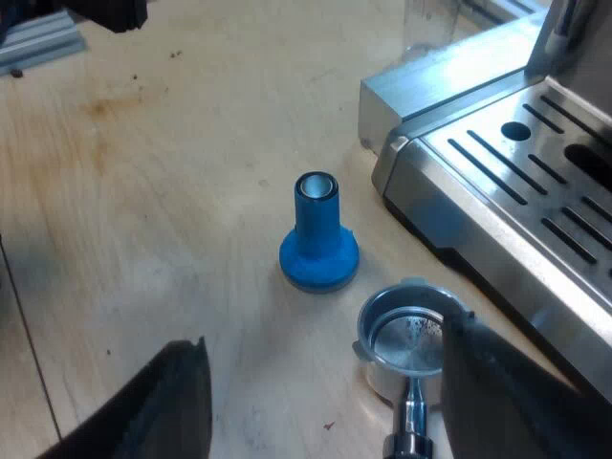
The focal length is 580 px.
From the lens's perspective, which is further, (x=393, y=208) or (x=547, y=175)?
(x=393, y=208)

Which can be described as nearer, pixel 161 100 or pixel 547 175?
pixel 547 175

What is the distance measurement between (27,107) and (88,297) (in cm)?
22.0

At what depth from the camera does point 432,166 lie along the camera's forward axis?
0.35 m

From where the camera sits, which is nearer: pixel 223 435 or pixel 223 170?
pixel 223 435

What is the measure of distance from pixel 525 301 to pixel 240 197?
0.21m

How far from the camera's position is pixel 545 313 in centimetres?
30.6

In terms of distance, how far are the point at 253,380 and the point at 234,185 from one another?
15.8 cm

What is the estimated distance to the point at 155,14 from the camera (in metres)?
0.59

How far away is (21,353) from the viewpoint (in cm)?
34.4

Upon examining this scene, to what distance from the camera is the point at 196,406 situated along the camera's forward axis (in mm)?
105

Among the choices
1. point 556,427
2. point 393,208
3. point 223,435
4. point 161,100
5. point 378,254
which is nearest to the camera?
point 556,427

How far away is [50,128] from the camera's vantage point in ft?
1.57

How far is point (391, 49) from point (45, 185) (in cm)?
31.7

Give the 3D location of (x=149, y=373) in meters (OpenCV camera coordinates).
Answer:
(-0.028, 0.023, 0.099)

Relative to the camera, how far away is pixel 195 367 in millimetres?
109

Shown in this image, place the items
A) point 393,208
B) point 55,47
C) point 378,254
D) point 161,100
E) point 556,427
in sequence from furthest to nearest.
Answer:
point 55,47 → point 161,100 → point 393,208 → point 378,254 → point 556,427

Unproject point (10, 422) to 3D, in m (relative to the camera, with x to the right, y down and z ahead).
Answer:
(-0.163, 0.098, 0.316)

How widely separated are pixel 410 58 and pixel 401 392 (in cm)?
32.3

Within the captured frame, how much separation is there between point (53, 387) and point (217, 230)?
0.14 metres

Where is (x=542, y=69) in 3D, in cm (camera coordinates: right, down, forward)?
(15.7, -11.7, 40.5)

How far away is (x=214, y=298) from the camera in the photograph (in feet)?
1.20

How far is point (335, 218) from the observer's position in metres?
0.34
